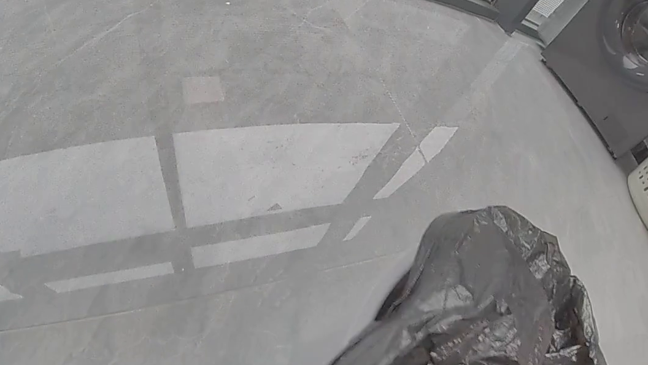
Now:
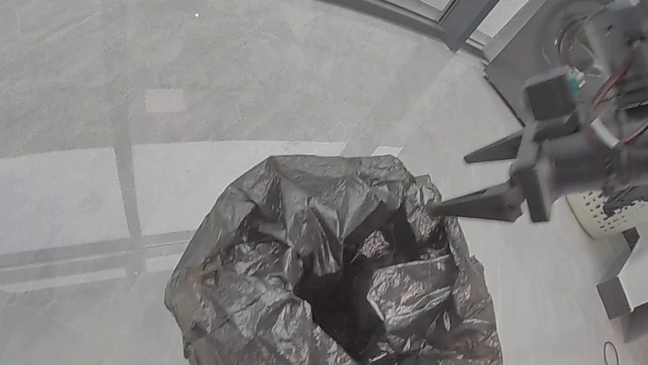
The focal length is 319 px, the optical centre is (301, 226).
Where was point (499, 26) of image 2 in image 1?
[554, 5]
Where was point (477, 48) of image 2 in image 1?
[533, 29]
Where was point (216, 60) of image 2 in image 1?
[266, 61]
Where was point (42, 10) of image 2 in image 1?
[68, 16]
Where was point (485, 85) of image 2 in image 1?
[542, 68]
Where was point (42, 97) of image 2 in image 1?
[77, 118]
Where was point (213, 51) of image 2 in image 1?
[262, 50]
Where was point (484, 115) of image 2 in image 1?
[542, 101]
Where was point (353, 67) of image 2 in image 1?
[412, 60]
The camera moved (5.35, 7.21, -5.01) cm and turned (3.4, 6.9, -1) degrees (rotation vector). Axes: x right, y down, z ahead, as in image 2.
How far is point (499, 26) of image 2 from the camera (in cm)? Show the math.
Same point in image 1: (554, 5)
Lens distortion: too large to triangulate
Depth ≈ 136.3 cm
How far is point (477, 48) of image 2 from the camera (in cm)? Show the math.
Same point in image 1: (533, 29)
Lens distortion: too large to triangulate
Depth ≈ 148.0 cm
